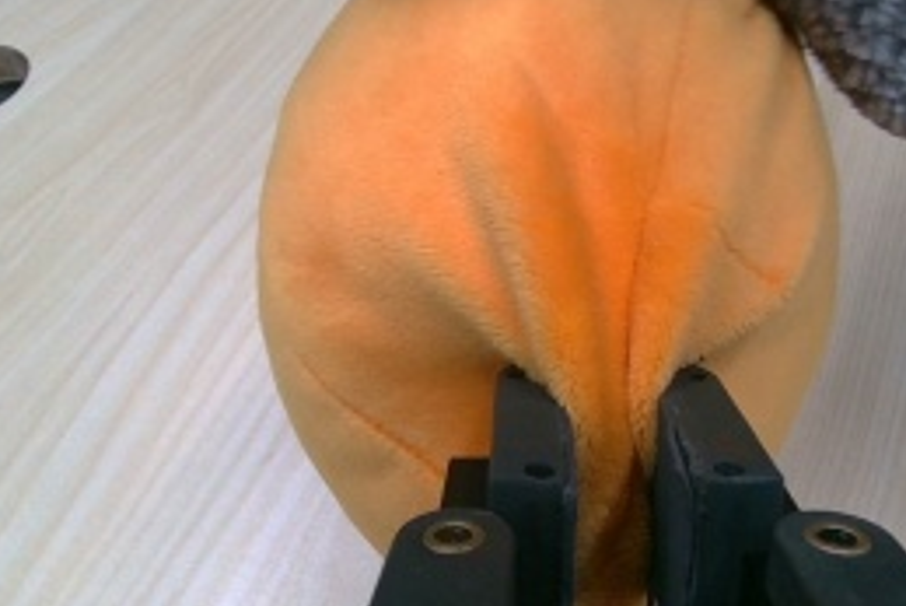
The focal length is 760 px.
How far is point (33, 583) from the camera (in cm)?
20.2
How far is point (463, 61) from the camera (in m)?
0.10
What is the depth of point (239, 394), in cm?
23.0
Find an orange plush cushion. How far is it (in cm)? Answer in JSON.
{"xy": [547, 197], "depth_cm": 8.7}
